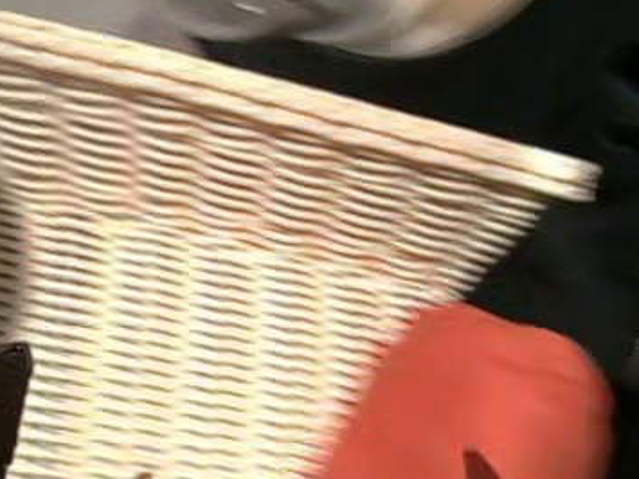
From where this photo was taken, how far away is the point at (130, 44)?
Approx. 19.8 cm.

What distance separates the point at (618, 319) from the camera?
Approx. 20.8 cm.

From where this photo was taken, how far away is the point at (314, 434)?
Approx. 22.5 cm.

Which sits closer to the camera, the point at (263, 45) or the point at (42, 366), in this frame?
The point at (42, 366).

